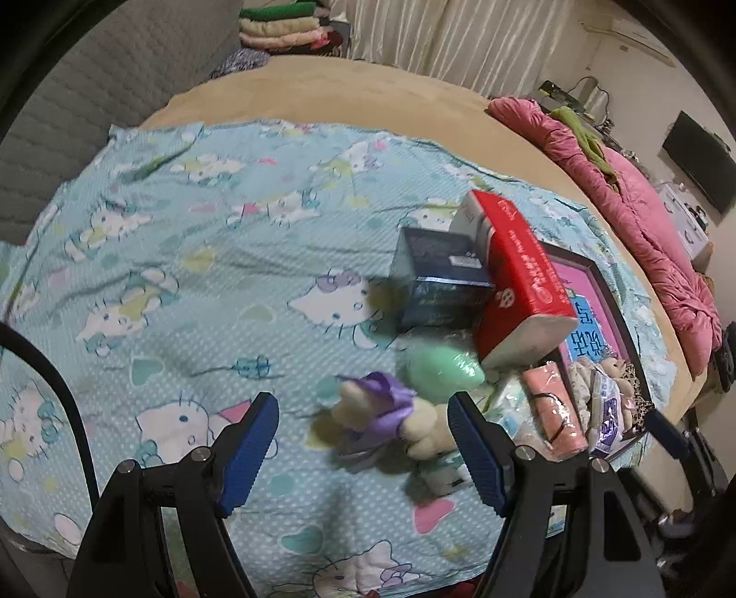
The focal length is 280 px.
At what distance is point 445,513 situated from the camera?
0.176m

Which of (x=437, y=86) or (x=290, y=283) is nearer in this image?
(x=290, y=283)

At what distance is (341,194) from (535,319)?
0.282m

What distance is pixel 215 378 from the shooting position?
190 millimetres

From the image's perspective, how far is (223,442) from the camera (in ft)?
0.255

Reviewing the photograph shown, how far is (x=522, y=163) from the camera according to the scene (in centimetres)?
61.4

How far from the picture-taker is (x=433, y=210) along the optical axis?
37.3 cm

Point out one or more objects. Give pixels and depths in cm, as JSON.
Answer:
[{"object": "purple wrap", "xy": [387, 410], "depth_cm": 15.9}, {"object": "mint-green soft ball", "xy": [437, 373], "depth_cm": 20.6}, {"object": "pale blue cartoon-cat sheet", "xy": [183, 253], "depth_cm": 24.2}]

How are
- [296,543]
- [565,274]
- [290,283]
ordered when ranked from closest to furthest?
[296,543]
[290,283]
[565,274]

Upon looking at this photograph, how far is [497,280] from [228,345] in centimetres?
23.2

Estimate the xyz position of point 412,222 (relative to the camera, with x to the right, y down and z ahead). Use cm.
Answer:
(6.2, -12.9, 34.9)

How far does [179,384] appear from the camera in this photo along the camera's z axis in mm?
182

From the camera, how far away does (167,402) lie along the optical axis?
0.172 meters

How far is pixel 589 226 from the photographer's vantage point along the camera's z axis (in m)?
0.523

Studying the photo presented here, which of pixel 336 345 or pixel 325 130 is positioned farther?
pixel 325 130

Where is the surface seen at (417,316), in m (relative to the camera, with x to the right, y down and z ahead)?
(0.046, -0.005, 0.247)

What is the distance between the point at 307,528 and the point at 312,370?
0.119 m

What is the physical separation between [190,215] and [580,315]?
53.4cm
